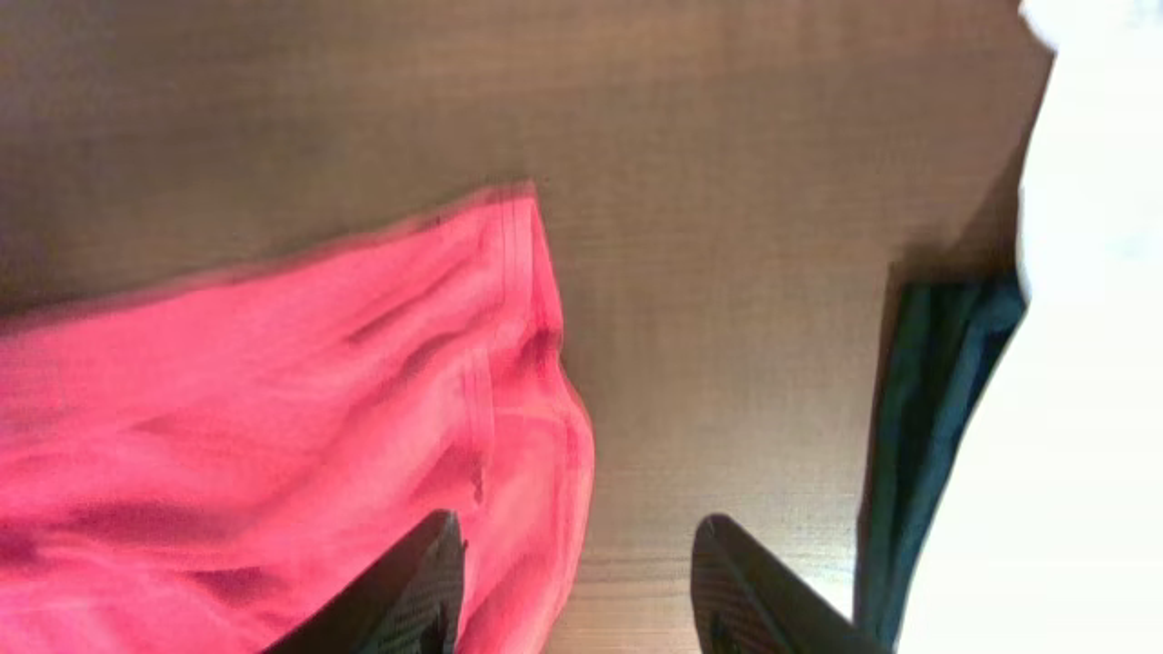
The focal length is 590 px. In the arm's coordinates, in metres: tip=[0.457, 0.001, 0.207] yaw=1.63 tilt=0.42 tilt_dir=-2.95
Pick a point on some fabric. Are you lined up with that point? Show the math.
Fabric: pixel (958, 318)
Where the gripper would land: (603, 385)
Error right in the image ≈ 0.170 m
Error up in the image ≈ 0.036 m
Image right, in the arm's axes = (cos(yaw), sin(yaw)) = (cos(1.63), sin(1.63)) = (-0.059, 0.998)
Image up, in the arm's axes = (-sin(yaw), cos(yaw)) = (-0.998, -0.059)
Move = error right · image right + error up · image up = 0.170 · (-0.059, 0.998) + 0.036 · (-0.998, -0.059) = (-0.046, 0.168) m
New position = tip + move = (0.457, 0.001) + (-0.046, 0.168) = (0.411, 0.169) m
Distance to move = √((-0.046)² + 0.168²) = 0.174 m
Lined up (within 0.02 m)? 0.174 ≥ 0.02, so no
